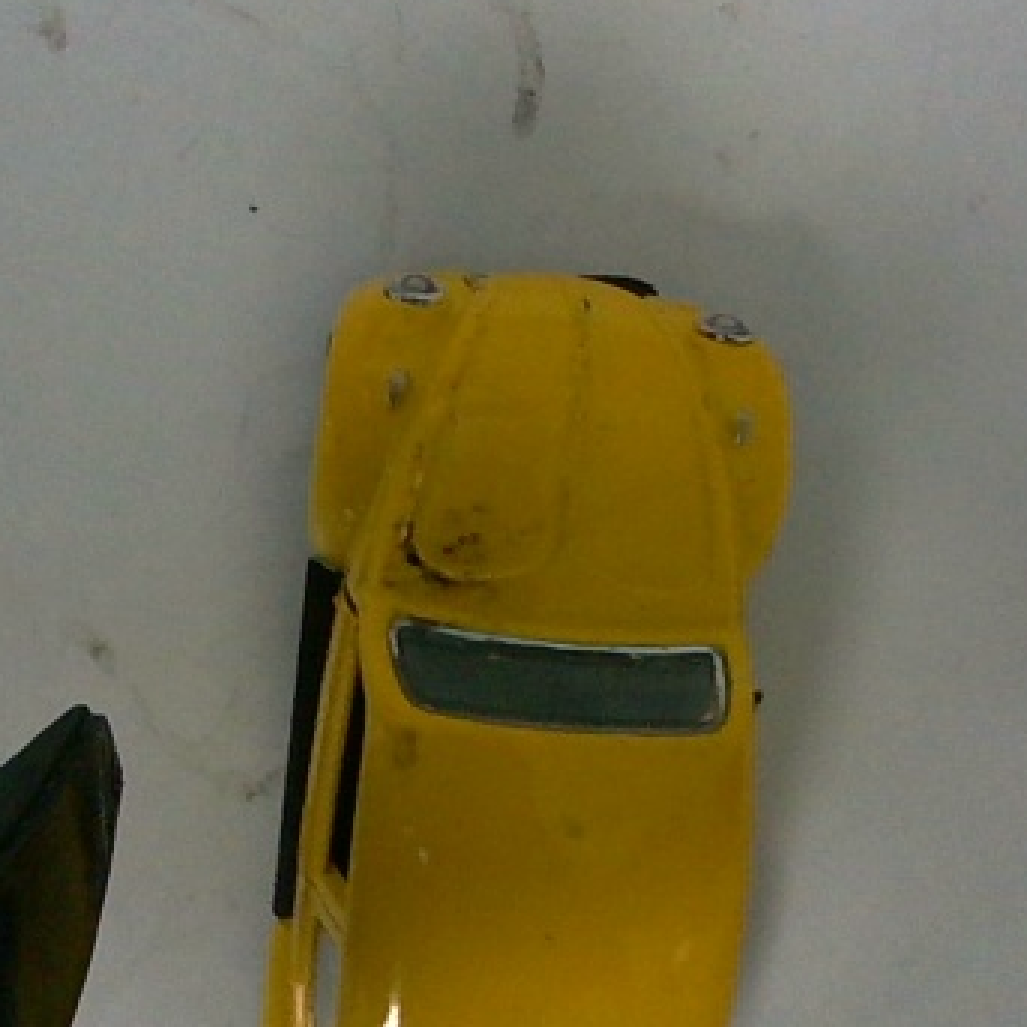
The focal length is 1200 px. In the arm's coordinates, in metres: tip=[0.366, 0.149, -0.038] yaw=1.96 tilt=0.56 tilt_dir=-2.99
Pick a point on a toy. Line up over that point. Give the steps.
Toy: at (525, 887)
Going straight down, the gripper lands at: (543, 715)
Gap right in the image ≈ -0.003 m
Gap up in the image ≈ -0.012 m
Image right, in the arm's axes = (cos(yaw), sin(yaw)) = (cos(1.96), sin(1.96)) = (-0.379, 0.925)
Image up, in the arm's axes = (-sin(yaw), cos(yaw)) = (-0.925, -0.379)
Move = gap right × image right + gap up × image up = -0.003 × (-0.379, 0.925) + (-0.012) × (-0.925, -0.379) = (0.012, 0.002) m
Goal = tip + move = (0.366, 0.149) + (0.012, 0.002) = (0.378, 0.151) m
Distance to move = √(0.012² + 0.002²) = 0.012 m
Lined up before moving (within 0.02 m)? 0.012 < 0.02, so yes
